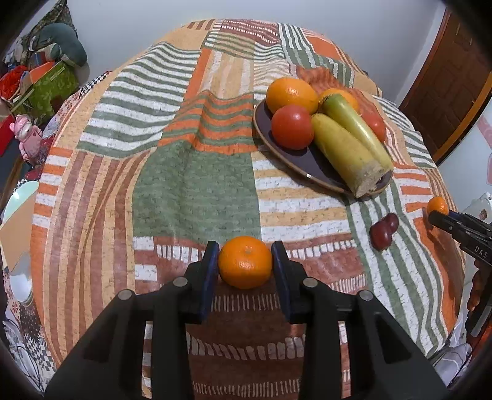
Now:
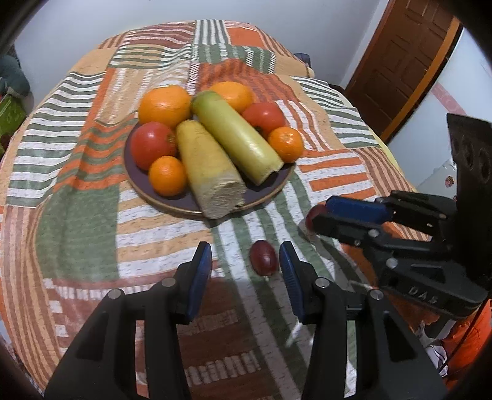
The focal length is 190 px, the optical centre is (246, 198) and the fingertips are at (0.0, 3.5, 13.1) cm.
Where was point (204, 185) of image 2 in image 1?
[364, 167]
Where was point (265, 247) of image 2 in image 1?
[385, 227]
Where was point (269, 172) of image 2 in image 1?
[388, 171]
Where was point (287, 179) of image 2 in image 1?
[390, 180]
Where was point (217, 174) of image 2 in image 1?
[372, 161]
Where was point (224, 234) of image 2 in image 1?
[354, 213]
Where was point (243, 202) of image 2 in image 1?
[374, 188]
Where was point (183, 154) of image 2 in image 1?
[329, 140]
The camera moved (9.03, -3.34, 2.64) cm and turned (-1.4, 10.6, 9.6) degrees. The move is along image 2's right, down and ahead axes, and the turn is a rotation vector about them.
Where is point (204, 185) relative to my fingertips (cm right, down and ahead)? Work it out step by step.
Match in image 1: (364, 167)
Lens distortion: too large to triangulate
Depth by eye ≈ 11.8 cm
Right of the camera = (x - centre x) · depth / focal length = (204 - 246) · 11.8 / 190 = -2.6 cm
Down from the camera = (y - centre y) · depth / focal length = (185 - 198) · 11.8 / 190 = -0.8 cm
Offset = (right, down, depth) - fingertips = (-2.6, -0.8, 11.8) - (0.0, 3.5, 13.1) = (-2.6, -4.3, -1.3) cm
Between the fingers? no
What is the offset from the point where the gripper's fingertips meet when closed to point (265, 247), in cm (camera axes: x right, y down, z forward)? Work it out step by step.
Match in image 1: (385, 227)
Lens distortion: too large to triangulate
Depth by eye ≈ 13.5 cm
Right of the camera = (x - centre x) · depth / focal length = (265 - 246) · 13.5 / 190 = 1.4 cm
Down from the camera = (y - centre y) · depth / focal length = (247 - 198) · 13.5 / 190 = 3.5 cm
Offset = (right, down, depth) - fingertips = (1.4, 3.5, 13.5) - (0.0, 3.5, 13.1) = (1.4, 0.0, 0.4) cm
Between the fingers? yes
